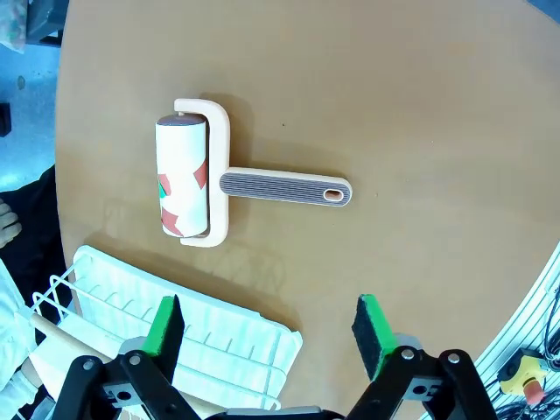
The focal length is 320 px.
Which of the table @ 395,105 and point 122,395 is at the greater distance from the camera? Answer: Probably the table @ 395,105.
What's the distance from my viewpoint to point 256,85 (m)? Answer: Around 0.25 m.
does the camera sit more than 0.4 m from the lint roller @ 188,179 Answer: No
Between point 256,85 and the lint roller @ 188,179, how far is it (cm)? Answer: About 10 cm, straight-line.
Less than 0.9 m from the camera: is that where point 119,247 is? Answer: Yes
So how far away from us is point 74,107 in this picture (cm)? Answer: Roughly 28 cm.
